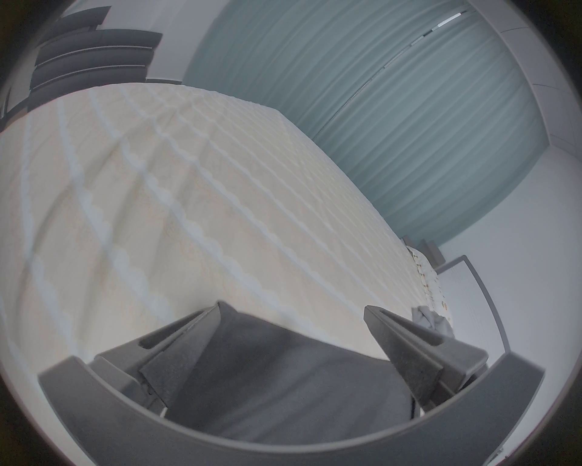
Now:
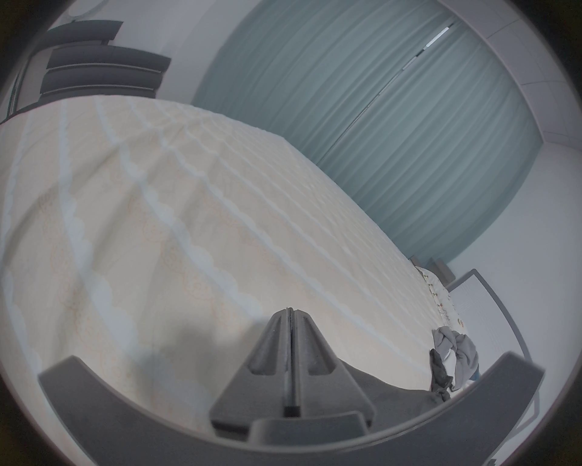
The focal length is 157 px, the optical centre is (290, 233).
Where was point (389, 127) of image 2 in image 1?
[390, 104]
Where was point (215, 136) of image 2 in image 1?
[206, 117]
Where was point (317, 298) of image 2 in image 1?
[290, 264]
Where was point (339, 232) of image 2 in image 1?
[323, 208]
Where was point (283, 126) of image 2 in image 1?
[280, 98]
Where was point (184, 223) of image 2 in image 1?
[180, 203]
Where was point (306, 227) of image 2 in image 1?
[288, 203]
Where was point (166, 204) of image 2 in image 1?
[164, 188]
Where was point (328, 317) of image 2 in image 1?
[298, 280]
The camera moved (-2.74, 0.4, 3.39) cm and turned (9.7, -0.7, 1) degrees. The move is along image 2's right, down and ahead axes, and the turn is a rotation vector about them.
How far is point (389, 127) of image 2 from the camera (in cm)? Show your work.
In image 1: (390, 104)
Lens distortion: too large to triangulate
Depth by eye ≈ 99.4 cm
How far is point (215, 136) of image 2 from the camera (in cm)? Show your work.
In image 1: (206, 117)
Lens distortion: too large to triangulate
Depth by eye ≈ 30.4 cm
